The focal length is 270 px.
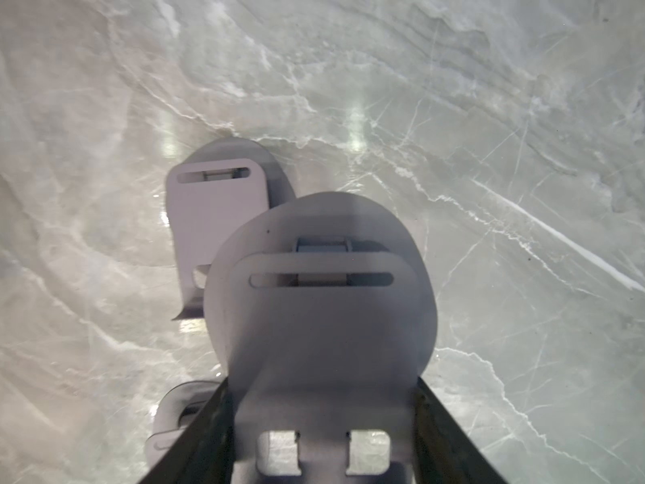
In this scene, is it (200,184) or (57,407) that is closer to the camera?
(200,184)

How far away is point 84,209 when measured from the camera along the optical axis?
183mm

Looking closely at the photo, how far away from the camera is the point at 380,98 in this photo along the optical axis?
16.8 cm

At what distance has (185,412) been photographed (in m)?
0.19

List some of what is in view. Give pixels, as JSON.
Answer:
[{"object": "phone stand", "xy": [323, 335]}]

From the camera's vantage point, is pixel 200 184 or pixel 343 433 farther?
pixel 200 184

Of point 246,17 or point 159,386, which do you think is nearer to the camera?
point 246,17

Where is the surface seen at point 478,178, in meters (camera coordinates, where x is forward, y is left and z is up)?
(0.171, -0.099, 0.038)

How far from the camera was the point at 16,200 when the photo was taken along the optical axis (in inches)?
7.27

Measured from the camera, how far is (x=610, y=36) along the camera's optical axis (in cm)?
15.9

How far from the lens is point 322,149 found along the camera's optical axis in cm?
17.3

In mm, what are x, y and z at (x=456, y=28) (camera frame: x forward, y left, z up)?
(162, -82, 121)

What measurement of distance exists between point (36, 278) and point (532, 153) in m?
0.34

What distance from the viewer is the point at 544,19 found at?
0.522 ft

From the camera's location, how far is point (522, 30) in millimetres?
160

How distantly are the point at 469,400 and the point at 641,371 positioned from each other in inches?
4.46

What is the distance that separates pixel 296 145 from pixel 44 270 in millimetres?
192

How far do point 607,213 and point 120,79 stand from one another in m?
0.32
